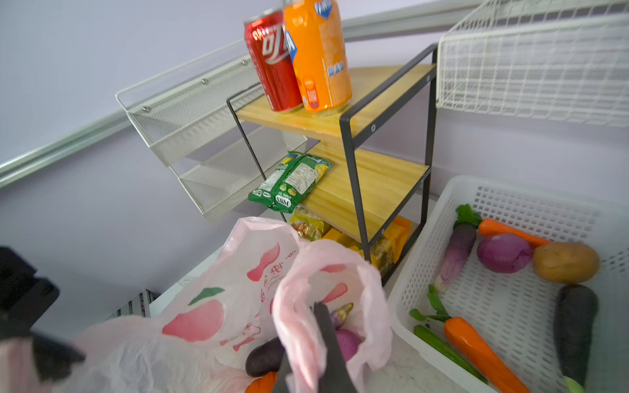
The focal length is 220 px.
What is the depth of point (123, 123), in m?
0.467
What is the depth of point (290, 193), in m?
0.432
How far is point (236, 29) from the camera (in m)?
0.551
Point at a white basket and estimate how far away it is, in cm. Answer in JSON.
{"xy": [505, 305], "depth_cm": 37.2}
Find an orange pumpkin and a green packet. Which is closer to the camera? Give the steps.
Orange pumpkin: at (269, 380), depth ≈ 25.4 cm
Green packet: at (282, 191), depth ≈ 43.8 cm
Comparison: 25.4 < 43.8
Closer: orange pumpkin
